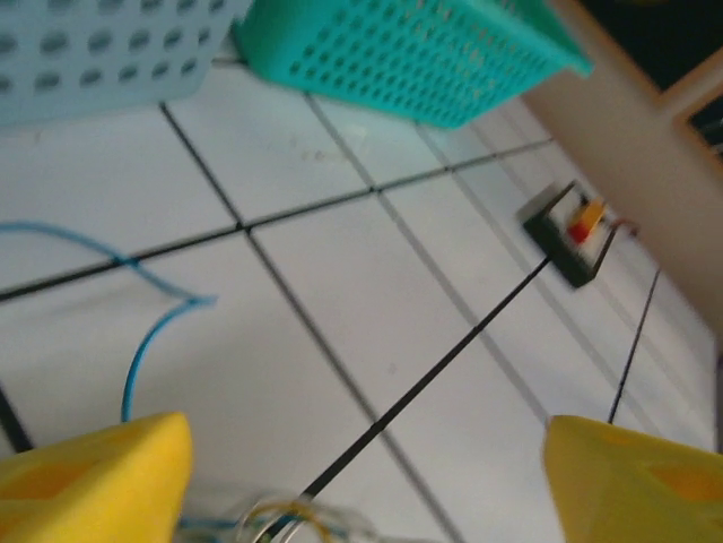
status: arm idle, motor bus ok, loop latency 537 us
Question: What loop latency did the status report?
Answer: 537 us

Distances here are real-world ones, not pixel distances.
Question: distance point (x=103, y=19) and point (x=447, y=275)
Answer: 19.9 centimetres

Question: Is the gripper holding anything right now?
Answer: Nothing visible between the fingers.

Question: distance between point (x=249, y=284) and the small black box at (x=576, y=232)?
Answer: 29.2 centimetres

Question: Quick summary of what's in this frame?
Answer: A tilted, slightly blurry view of a white tiled surface with plastic baskets, a blue string or wire, a small dark box, and yellow gripper fingers at the bottom edge.

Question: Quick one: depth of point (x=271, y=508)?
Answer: 13.9 centimetres

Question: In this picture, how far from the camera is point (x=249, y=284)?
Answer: 17.9 centimetres

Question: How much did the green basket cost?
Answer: Can't tell from the photo.

